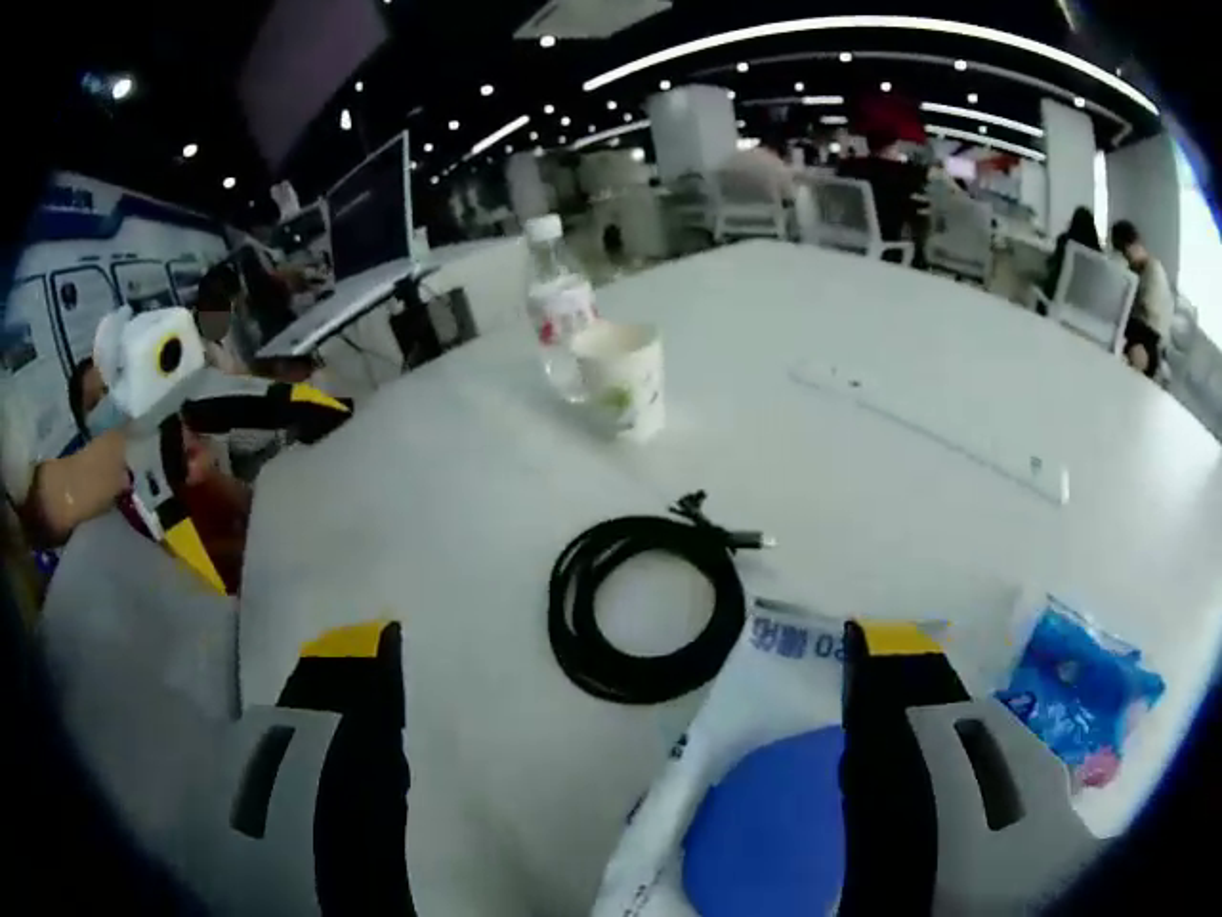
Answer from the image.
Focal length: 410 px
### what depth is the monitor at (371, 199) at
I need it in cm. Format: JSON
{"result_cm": 50.2}

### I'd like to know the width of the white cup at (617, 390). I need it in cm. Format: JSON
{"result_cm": 6.0}

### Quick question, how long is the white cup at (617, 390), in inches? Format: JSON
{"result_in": 3.6}

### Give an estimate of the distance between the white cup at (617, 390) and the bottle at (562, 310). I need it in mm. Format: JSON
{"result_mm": 96}

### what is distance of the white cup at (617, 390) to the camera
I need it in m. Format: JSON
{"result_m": 0.291}

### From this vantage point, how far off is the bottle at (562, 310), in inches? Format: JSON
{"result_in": 12.9}

